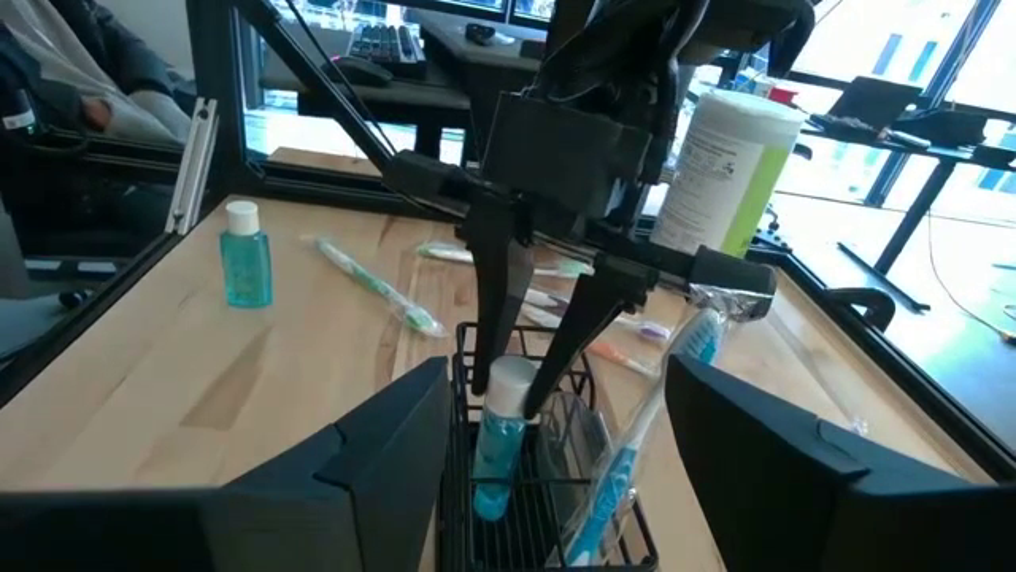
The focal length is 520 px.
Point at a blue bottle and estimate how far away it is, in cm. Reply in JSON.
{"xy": [242, 240], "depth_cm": 40.8}
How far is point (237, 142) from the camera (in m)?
0.584
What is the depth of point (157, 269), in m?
0.464
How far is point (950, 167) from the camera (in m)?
2.864
